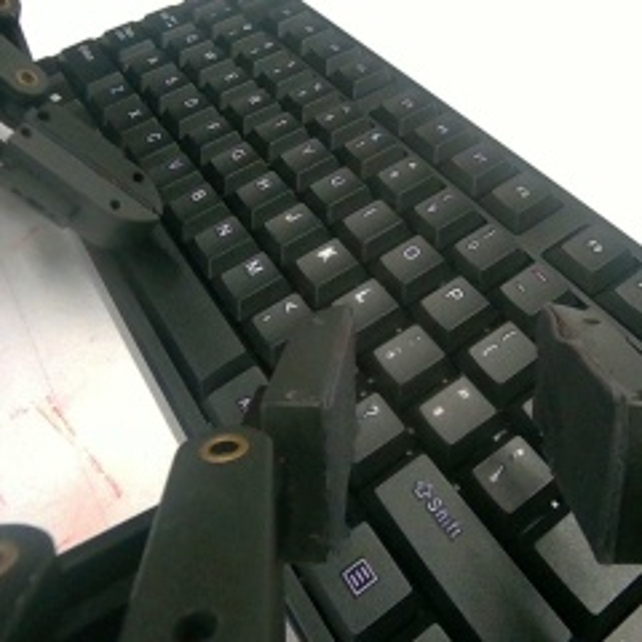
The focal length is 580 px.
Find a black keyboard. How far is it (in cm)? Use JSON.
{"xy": [351, 201], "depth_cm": 17.6}
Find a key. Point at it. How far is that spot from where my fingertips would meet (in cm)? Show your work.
Where the fingertips would meet: pixel (441, 354), depth ≈ 11.2 cm
Key: pixel (488, 600), depth ≈ 11.1 cm
Ahead = object depth − fingertip depth = 11.1 − 11.2 = -0.1 cm
Right of the fingertips ≈ 0.9 cm
Down from the fingertips ≈ 4.7 cm
Distance = √(ahead² + right² + down²) = √((-0.1)² + 0.9² + 4.7²) = 4.8 cm
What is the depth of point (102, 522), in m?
0.14
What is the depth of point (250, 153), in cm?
19.1
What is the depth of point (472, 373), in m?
0.14
